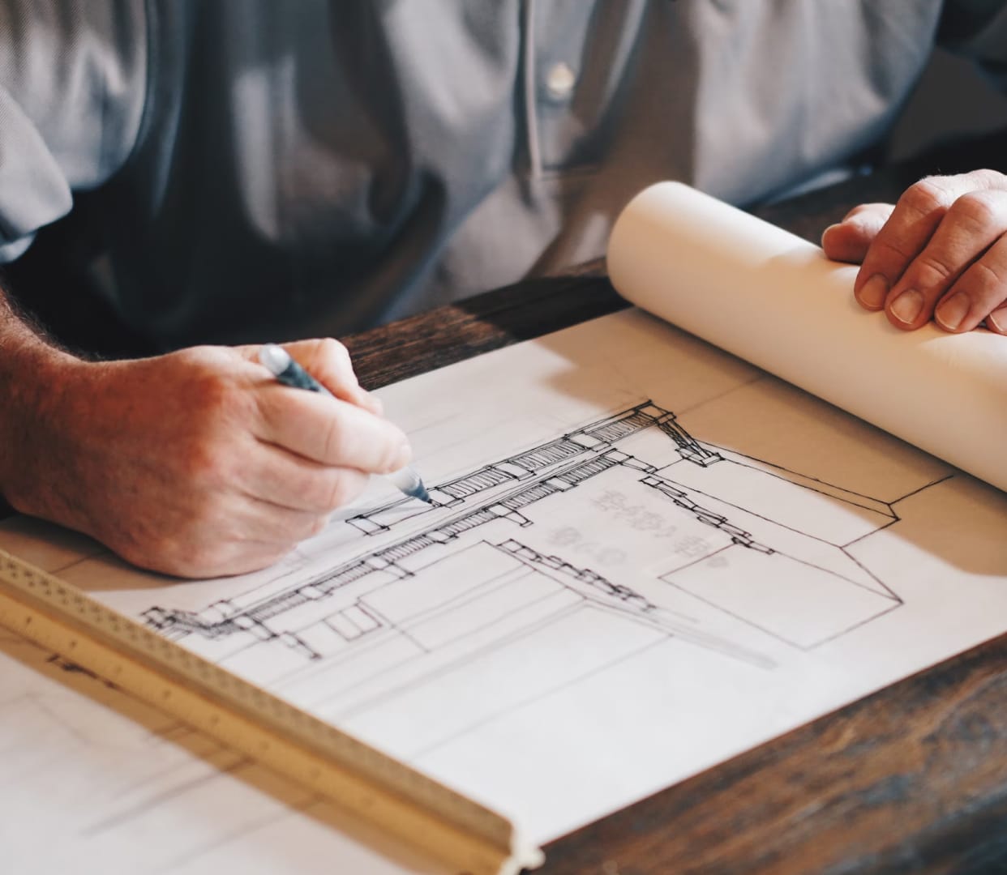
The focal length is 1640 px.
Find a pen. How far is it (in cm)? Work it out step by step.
Pixel: (309, 383)
Opposite edges: (263, 345), (432, 502)
Size in the image = √((432 - 263)² + (502 - 345)²) = 231 px
Real size ≈ 8.5 cm
Depth = focal length × real size / size in the image = 1640 × 8.5 / 231 = 60.3 cm
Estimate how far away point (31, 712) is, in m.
0.568
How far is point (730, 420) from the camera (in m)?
0.709
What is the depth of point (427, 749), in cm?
54.6
